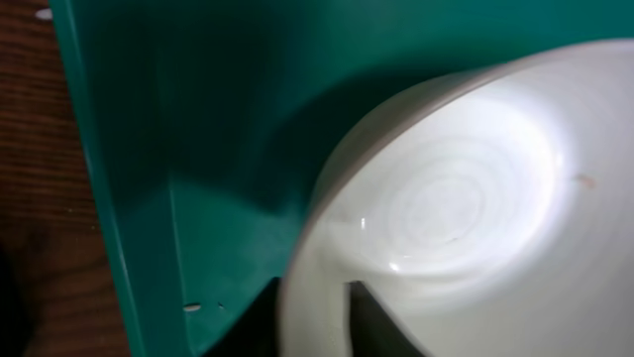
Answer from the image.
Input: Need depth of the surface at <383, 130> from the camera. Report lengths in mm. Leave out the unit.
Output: 98
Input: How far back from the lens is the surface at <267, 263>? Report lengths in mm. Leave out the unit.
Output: 125
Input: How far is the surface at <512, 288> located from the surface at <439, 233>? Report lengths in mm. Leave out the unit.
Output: 41
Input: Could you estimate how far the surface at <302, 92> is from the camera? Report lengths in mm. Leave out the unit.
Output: 97
